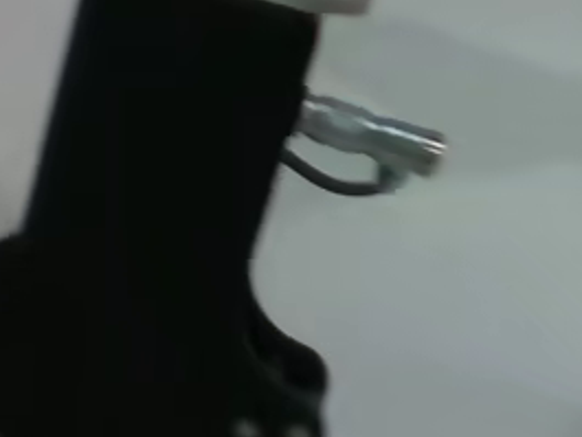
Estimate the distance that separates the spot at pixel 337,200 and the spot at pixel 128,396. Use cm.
about 22.8 centimeters

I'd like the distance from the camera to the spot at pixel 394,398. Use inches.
about 15.6 inches

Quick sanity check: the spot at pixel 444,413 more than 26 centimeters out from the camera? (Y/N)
Y

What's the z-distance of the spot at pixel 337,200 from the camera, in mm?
about 474 millimeters

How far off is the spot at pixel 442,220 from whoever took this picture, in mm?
about 477 millimeters

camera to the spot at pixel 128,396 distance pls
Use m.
about 0.255 meters

